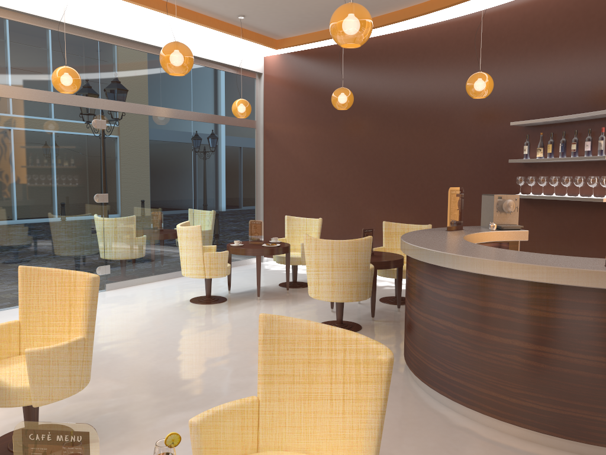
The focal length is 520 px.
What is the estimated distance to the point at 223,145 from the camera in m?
9.04

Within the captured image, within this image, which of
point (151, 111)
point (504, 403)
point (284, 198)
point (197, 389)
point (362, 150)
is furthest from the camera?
point (284, 198)

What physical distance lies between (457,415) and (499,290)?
950mm

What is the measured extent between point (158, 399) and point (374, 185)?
5.44m

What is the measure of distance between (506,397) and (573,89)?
405 cm

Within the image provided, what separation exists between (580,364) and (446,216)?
4633 mm

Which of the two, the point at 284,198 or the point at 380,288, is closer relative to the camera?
the point at 380,288

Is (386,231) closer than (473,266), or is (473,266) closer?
(473,266)

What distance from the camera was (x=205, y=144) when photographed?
868 cm

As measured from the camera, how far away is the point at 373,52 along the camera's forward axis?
823 cm

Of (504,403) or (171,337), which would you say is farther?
(171,337)

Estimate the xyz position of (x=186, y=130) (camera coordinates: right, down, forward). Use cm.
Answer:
(-186, -155, 834)

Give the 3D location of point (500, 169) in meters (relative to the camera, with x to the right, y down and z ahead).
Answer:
(2.55, -0.74, 6.77)

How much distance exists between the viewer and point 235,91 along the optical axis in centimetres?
919

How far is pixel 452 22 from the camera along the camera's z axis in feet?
23.8

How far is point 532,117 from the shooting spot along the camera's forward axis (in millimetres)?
6338

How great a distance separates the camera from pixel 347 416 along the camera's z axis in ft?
6.67

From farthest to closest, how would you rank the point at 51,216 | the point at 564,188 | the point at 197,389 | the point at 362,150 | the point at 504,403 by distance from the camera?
the point at 362,150 > the point at 51,216 > the point at 564,188 > the point at 197,389 > the point at 504,403

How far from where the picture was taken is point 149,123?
776 centimetres

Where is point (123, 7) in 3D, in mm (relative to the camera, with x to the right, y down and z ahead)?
(-2427, -2980, 7114)

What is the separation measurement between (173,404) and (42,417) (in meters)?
0.84

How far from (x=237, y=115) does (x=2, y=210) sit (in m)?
3.42

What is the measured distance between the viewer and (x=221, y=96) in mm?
8920
